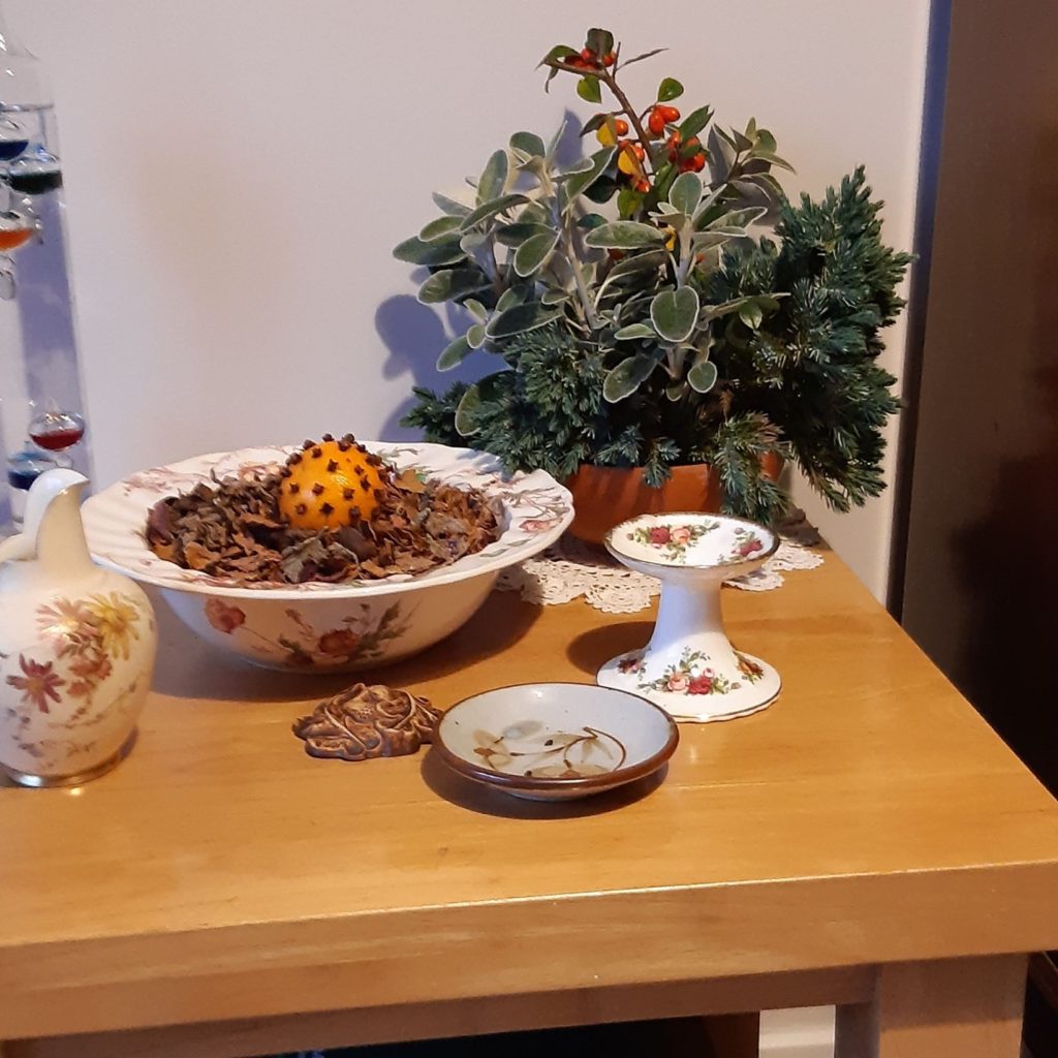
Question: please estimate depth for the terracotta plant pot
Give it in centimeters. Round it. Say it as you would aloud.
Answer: one hundred twenty-three centimetres

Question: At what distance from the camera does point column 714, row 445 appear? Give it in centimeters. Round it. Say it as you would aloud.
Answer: one hundred twenty-four centimetres

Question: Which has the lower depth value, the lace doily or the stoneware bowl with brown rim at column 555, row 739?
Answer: the stoneware bowl with brown rim

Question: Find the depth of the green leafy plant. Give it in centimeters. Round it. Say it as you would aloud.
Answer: one hundred eighteen centimetres

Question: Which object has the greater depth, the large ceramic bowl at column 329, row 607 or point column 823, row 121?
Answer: point column 823, row 121

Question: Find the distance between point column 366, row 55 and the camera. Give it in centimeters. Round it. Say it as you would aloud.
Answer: one hundred thirty-four centimetres

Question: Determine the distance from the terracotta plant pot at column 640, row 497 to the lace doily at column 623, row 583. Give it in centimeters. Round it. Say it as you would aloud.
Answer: six centimetres

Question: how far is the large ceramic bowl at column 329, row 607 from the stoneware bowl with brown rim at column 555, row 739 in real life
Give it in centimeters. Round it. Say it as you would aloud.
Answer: sixteen centimetres

